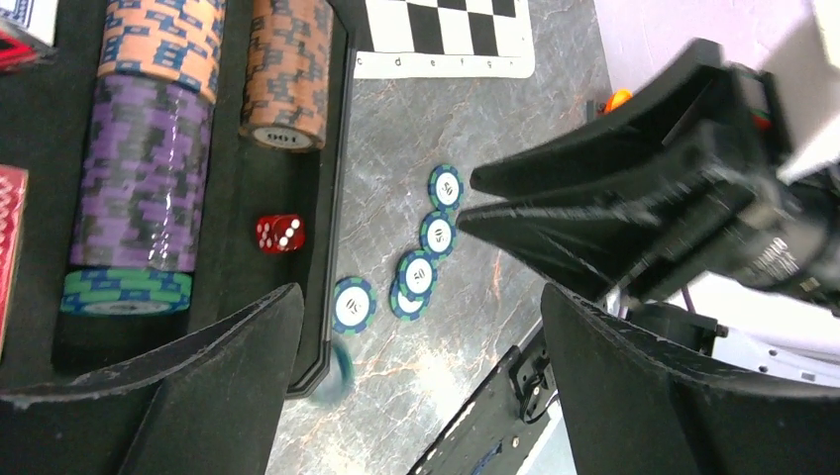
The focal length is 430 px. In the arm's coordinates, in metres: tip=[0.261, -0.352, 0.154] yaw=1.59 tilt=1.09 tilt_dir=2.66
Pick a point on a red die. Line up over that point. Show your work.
Red die: at (279, 234)
Where the gripper would land: (308, 279)
Gap right in the image ≈ -0.012 m
Gap up in the image ≈ 0.022 m
Image right, in the arm's axes = (cos(yaw), sin(yaw)) = (cos(1.59), sin(1.59)) = (-0.019, 1.000)
Image up, in the arm's axes = (-sin(yaw), cos(yaw)) = (-1.000, -0.019)
Move = gap right · image right + gap up · image up = -0.012 · (-0.019, 1.000) + 0.022 · (-1.000, -0.019) = (-0.022, -0.012) m
New position = tip + move = (0.261, -0.352) + (-0.022, -0.012) = (0.239, -0.364) m
Distance to move = √((-0.022)² + (-0.012)²) = 0.025 m
Lined up before the move (within 0.02 m)? 0.025 ≥ 0.02, so no
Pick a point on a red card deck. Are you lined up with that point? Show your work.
Red card deck: at (10, 237)
Where the gripper would land: (308, 279)
Gap right in the image ≈ -0.105 m
Gap up in the image ≈ 0.020 m
Image right, in the arm's axes = (cos(yaw), sin(yaw)) = (cos(1.59), sin(1.59)) = (-0.019, 1.000)
Image up, in the arm's axes = (-sin(yaw), cos(yaw)) = (-1.000, -0.019)
Move = gap right · image right + gap up · image up = -0.105 · (-0.019, 1.000) + 0.020 · (-1.000, -0.019) = (-0.018, -0.105) m
New position = tip + move = (0.261, -0.352) + (-0.018, -0.105) = (0.243, -0.457) m
Distance to move = √((-0.018)² + (-0.105)²) = 0.107 m
Lined up (within 0.02 m)? 0.107 ≥ 0.02, so no
